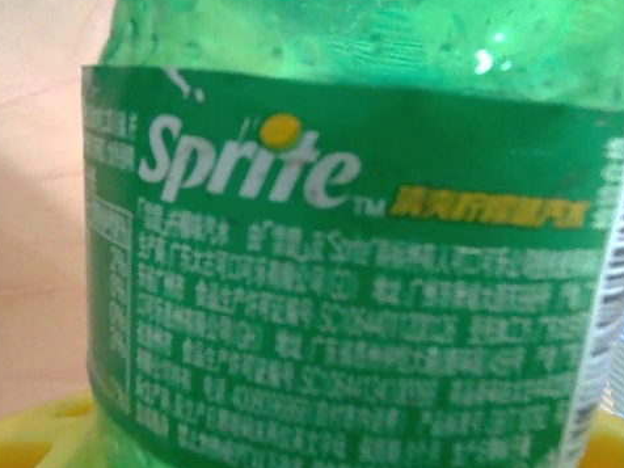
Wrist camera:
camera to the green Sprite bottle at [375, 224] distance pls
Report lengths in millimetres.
Looks like 51mm.

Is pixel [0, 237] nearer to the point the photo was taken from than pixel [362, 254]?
No.

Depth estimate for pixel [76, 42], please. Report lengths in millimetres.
228mm or so.

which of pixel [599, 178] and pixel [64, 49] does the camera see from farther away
Farther: pixel [64, 49]

